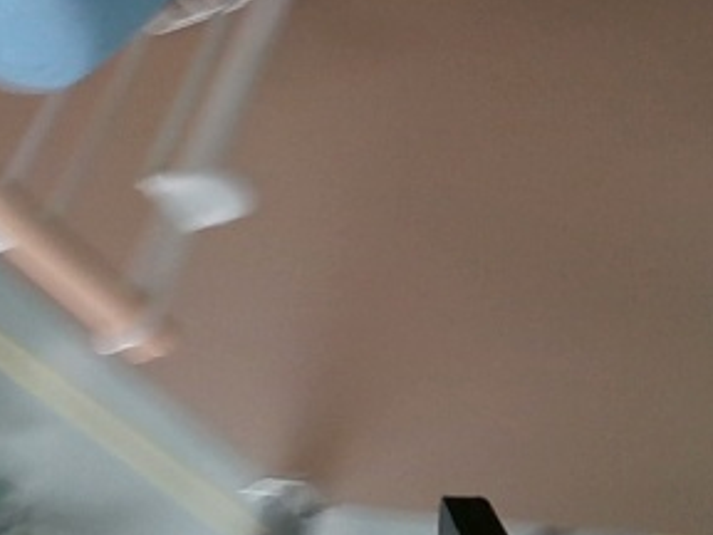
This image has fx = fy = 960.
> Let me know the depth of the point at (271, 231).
About 22 in.
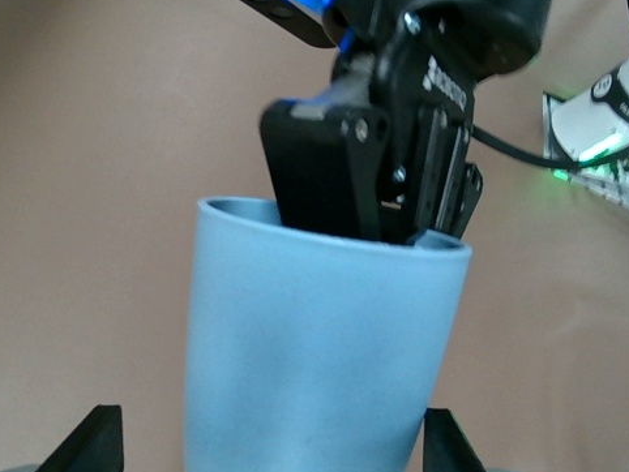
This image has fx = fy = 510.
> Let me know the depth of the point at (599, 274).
About 32 in.
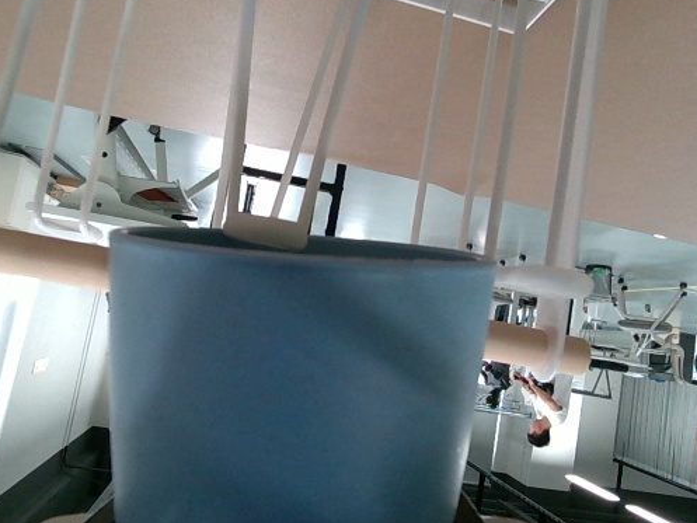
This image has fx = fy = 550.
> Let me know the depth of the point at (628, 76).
About 13 in.
